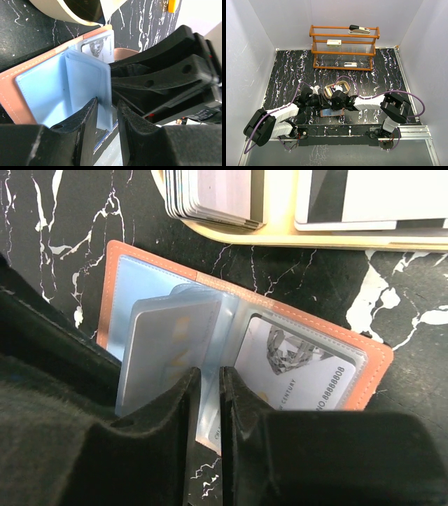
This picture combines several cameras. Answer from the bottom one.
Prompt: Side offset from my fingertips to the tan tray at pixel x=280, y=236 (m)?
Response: Right 0.026 meters.

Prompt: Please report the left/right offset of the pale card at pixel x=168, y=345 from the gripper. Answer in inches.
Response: Left 0.7 inches.

